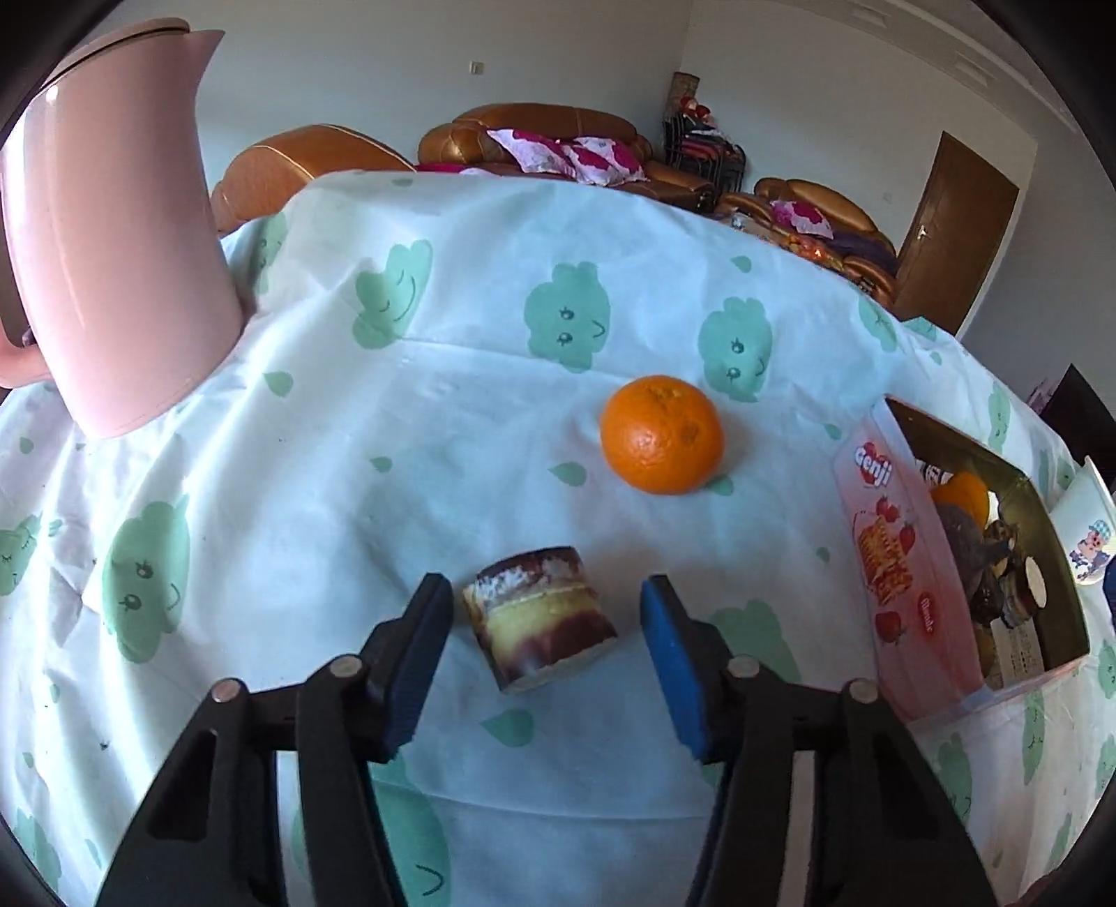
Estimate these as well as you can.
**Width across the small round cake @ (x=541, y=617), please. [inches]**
1.2

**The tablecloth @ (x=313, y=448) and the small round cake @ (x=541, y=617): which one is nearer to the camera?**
small round cake

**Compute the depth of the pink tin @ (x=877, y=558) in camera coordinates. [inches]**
5.4

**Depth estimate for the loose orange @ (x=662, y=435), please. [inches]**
5.5

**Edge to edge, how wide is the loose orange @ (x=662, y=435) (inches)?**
1.8

